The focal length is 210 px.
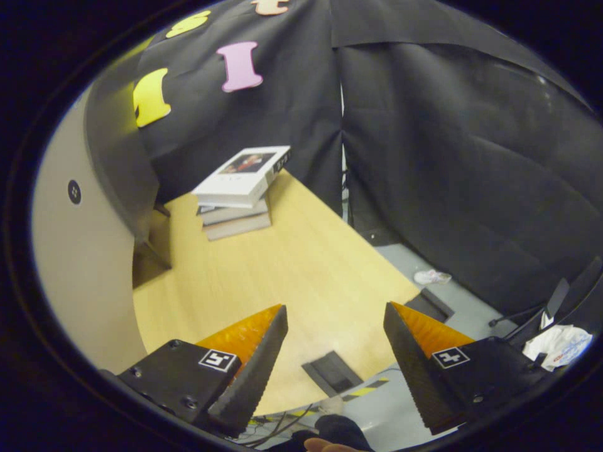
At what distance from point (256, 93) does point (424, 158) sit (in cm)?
73.9

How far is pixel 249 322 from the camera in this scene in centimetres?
11.5

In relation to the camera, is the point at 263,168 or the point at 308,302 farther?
the point at 263,168

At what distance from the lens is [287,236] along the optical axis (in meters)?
0.41

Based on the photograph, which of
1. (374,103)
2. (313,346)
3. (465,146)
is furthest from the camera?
(374,103)

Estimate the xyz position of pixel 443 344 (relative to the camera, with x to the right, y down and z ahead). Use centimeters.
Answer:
(7.0, 7.0, 6.7)

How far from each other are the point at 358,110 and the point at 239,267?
84.2 centimetres

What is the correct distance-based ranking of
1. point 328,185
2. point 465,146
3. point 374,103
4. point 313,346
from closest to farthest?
point 313,346 → point 465,146 → point 374,103 → point 328,185

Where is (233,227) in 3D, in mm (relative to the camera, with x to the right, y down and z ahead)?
(-153, 3, 433)

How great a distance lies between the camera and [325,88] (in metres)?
0.71

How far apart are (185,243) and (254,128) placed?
56.2cm

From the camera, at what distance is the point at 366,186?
995 mm

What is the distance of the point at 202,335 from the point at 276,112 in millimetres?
860

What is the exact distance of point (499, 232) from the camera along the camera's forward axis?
54.4cm

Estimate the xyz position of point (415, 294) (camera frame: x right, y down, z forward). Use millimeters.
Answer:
(184, 129, 274)

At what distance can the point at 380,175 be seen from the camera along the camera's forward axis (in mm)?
879

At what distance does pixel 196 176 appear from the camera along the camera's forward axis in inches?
27.36

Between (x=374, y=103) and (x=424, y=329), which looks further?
(x=374, y=103)

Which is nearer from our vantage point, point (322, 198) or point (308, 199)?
point (308, 199)

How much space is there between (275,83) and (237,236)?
706 mm

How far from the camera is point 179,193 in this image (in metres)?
0.69

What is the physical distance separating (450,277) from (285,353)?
1165mm

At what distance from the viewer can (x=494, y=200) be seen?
1.659ft
